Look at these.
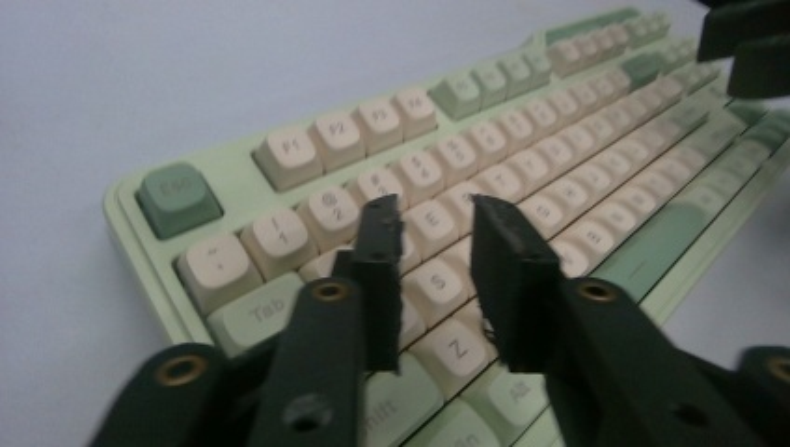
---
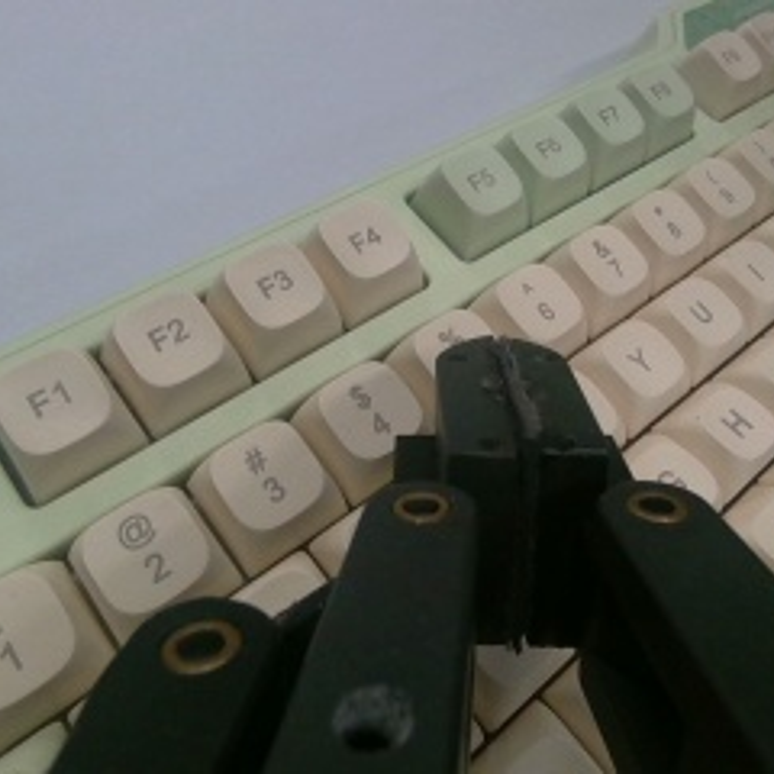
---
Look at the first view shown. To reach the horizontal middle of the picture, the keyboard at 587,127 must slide left.
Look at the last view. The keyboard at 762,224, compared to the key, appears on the right side in the image.
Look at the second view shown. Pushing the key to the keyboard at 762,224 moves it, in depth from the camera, farther
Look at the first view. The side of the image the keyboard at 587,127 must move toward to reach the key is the left.
